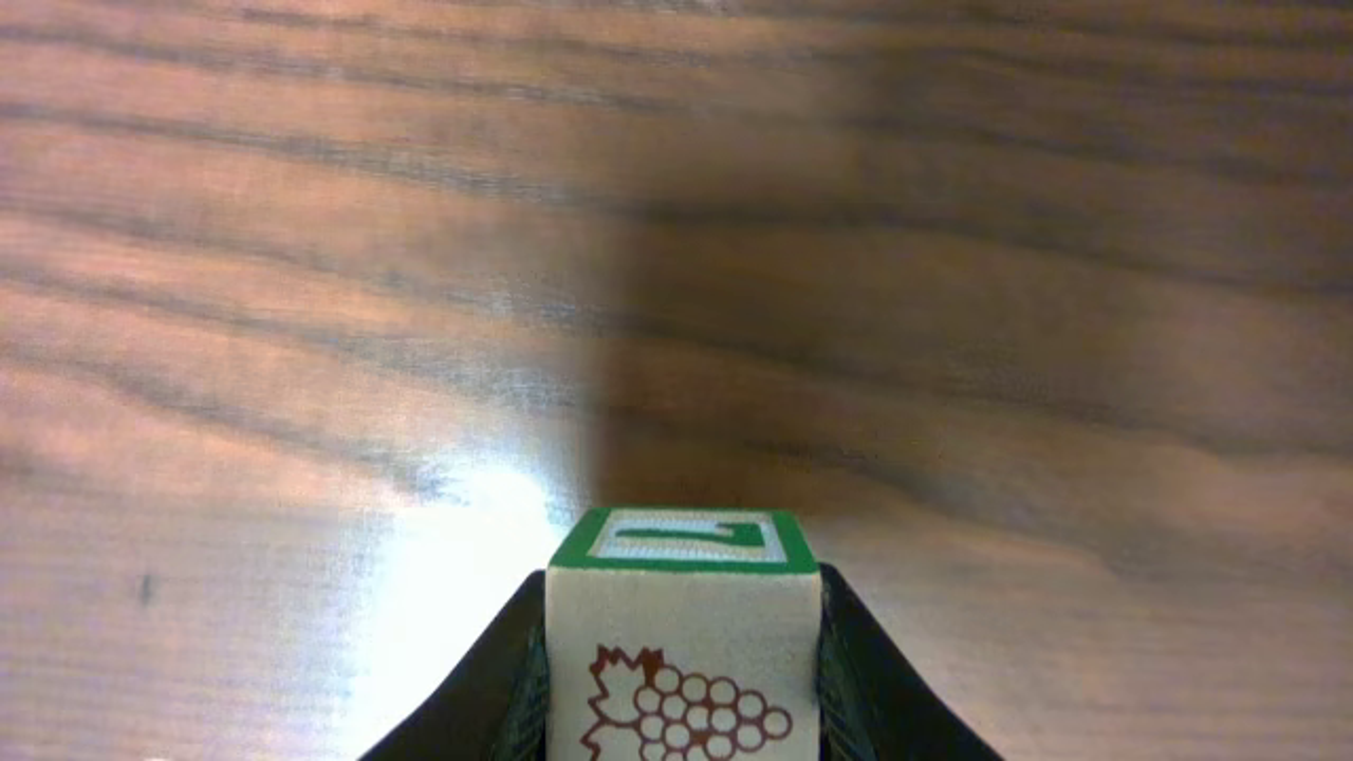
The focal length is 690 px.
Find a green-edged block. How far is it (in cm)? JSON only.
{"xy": [679, 540], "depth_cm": 8.8}
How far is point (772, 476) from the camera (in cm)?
11.3
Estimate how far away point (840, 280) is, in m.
0.109
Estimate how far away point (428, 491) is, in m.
0.116
